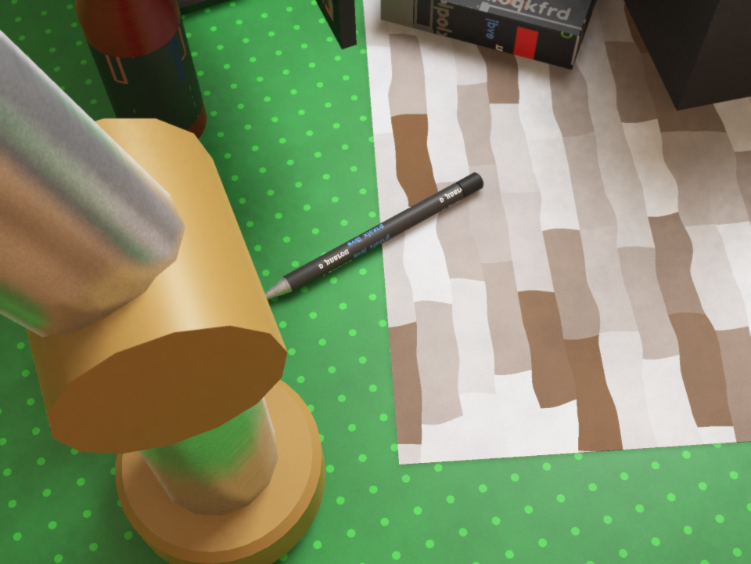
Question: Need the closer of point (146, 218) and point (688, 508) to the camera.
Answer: point (146, 218)

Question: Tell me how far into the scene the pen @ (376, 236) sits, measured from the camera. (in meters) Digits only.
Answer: 0.533

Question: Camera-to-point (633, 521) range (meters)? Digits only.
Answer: 0.464

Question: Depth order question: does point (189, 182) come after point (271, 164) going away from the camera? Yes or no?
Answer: No

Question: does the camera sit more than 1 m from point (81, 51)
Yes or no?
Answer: No

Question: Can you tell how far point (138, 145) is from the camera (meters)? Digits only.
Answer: 0.297

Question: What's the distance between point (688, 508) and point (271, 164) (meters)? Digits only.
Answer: 0.293

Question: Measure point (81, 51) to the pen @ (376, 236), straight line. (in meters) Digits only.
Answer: 0.236

